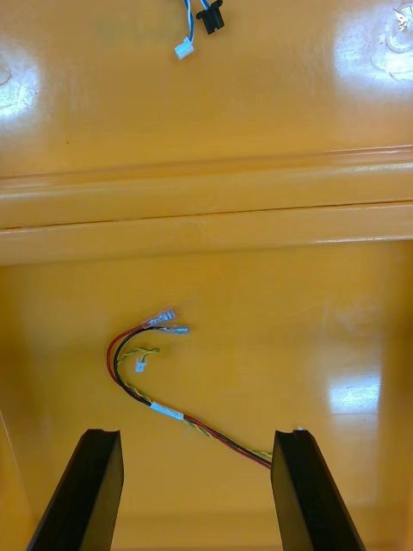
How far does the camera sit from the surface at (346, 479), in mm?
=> The surface at (346, 479) sits about 259 mm away.
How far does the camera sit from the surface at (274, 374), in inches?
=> 9.0 in.
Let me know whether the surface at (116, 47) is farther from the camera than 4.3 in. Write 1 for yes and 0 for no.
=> 1
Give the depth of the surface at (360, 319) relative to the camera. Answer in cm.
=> Depth: 21.5 cm.
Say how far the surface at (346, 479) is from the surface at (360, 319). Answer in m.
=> Roughly 0.137 m in a straight line.
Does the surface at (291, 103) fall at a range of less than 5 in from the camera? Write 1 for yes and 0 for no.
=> 0
